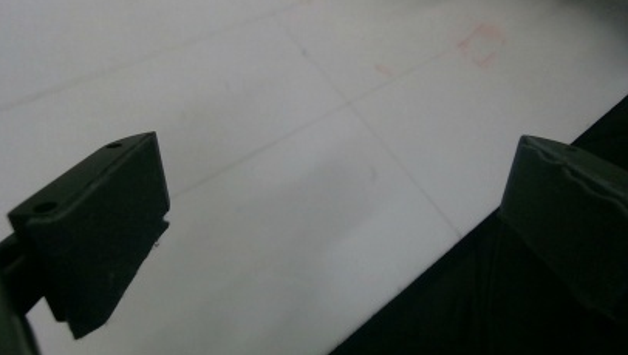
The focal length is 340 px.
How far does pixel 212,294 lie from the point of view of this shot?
approx. 15.9 centimeters
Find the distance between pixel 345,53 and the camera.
approx. 23.9 centimeters
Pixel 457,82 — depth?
approx. 24.6 centimeters
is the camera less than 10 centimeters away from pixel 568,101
no
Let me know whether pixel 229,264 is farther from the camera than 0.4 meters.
no
